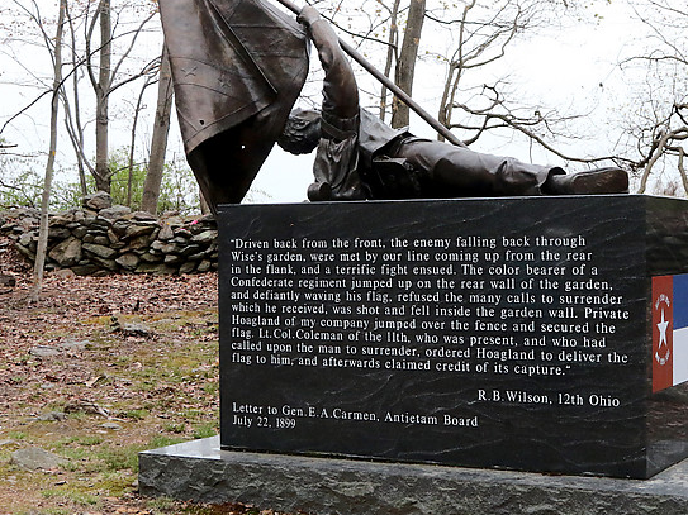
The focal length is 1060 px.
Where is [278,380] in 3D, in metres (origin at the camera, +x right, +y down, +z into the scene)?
(-0.33, 0.63, 5.47)

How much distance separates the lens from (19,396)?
8088 millimetres

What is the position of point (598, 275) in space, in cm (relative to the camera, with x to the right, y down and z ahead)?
(112, 8, 465)

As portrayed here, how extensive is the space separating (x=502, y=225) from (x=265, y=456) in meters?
1.70

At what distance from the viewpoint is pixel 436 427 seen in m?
5.02

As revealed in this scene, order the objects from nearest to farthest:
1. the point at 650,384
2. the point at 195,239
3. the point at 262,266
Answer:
the point at 650,384 < the point at 262,266 < the point at 195,239

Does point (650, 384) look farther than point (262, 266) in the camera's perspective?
No

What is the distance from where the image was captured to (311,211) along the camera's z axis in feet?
17.6

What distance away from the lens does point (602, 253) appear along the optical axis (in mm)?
4638

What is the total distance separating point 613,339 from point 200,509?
86.5 inches

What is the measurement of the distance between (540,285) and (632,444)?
81 centimetres

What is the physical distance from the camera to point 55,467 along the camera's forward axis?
19.4ft

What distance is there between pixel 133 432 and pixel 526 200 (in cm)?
338

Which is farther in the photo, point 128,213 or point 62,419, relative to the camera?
point 128,213

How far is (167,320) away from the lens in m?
11.9

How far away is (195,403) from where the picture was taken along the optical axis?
7966 millimetres

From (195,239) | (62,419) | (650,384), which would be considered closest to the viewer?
(650,384)

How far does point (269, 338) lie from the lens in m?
5.50

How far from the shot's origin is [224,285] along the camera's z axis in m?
5.67

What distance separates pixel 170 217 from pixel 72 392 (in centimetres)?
891

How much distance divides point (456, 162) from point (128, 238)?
37.3 feet

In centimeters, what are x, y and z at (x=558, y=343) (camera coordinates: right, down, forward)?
(96, 39, 474)
